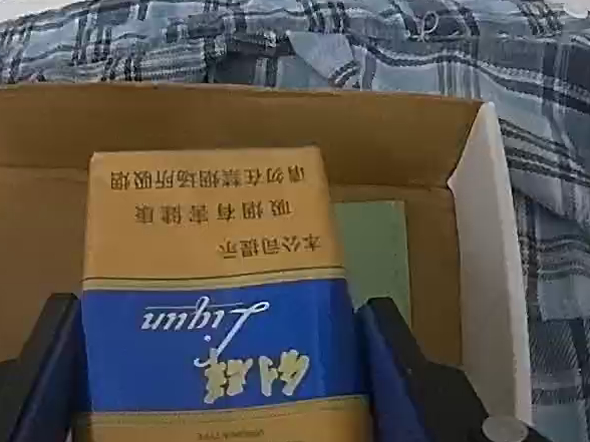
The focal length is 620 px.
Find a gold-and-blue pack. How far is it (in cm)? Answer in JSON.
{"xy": [216, 335], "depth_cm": 11.3}
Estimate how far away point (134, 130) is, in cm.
20.6
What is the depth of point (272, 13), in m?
0.253
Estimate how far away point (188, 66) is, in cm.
23.9
